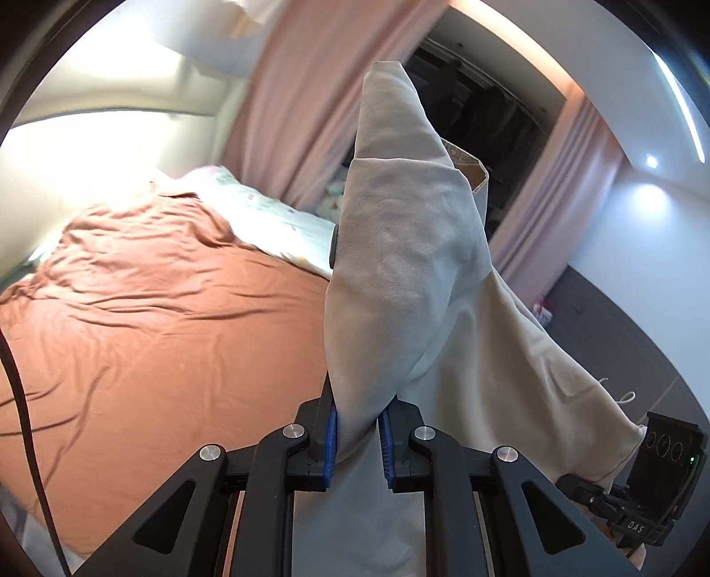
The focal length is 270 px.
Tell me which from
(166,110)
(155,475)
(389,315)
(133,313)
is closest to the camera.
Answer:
(389,315)

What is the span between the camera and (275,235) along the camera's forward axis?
1024 mm

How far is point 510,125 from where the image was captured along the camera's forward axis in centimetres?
144.0

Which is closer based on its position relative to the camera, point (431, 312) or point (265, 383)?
point (431, 312)

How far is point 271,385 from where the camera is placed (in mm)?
541

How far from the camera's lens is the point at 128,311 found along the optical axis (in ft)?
1.469

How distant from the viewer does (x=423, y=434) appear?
0.073 metres

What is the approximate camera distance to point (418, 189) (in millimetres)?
95

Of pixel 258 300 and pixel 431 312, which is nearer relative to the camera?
pixel 431 312

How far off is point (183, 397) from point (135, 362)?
126 mm

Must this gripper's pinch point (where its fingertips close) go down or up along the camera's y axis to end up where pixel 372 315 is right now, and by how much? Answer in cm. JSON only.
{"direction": "up", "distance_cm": 3.2}

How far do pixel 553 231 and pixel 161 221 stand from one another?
2.061 metres

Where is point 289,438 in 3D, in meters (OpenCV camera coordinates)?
(-0.019, 0.039, 0.072)

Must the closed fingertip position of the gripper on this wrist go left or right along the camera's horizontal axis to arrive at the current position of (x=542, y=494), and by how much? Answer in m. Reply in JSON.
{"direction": "right", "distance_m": 0.048}

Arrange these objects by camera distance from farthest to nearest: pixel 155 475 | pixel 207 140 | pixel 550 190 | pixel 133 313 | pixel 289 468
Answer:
pixel 550 190, pixel 207 140, pixel 133 313, pixel 155 475, pixel 289 468

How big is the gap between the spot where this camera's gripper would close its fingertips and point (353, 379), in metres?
0.045

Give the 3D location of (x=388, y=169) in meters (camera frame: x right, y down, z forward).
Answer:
(0.012, -0.053, 0.096)

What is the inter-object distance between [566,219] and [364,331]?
1996mm

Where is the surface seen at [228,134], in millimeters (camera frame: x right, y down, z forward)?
(-735, -992, 1206)

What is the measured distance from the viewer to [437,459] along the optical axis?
62mm

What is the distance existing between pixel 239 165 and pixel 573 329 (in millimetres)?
2425

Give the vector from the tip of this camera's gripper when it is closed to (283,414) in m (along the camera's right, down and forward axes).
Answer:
(-0.143, 0.178, 0.365)

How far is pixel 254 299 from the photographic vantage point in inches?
29.07

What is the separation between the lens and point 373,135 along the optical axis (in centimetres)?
10.2

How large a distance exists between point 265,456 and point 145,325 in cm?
59.0

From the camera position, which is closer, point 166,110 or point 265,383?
point 265,383

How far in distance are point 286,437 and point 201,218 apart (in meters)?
0.903
